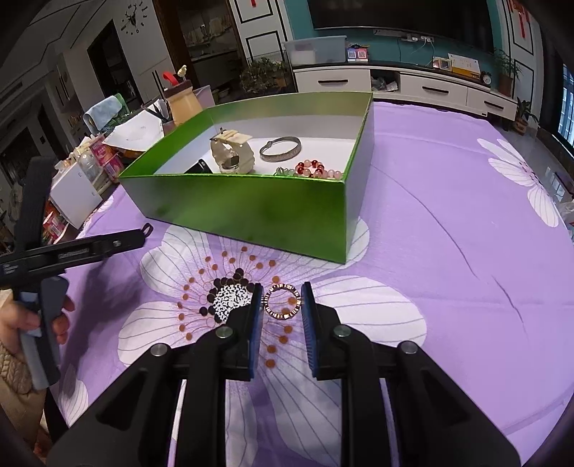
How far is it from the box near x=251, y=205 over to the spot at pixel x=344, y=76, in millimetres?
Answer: 1738 millimeters.
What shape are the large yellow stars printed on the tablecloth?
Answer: They are white flowers, not yellow stars.
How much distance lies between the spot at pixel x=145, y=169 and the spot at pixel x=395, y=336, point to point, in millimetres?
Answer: 335 millimeters.
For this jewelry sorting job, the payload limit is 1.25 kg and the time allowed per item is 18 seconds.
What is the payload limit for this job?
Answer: The payload limit is 1.25 kg.
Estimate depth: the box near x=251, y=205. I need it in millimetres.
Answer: 150 millimeters.
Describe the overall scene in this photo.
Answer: A black gripper holds a small beaded ring above a table with a purple cloth printed with large white flowers. A green open box with a white interior sits on the table with several small items inside, and another gripper held by a hand appears at the left. A room with white cabinets and a dark screen is in the background.
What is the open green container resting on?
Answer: The open green container is resting on the table covered with a purple floral cloth.
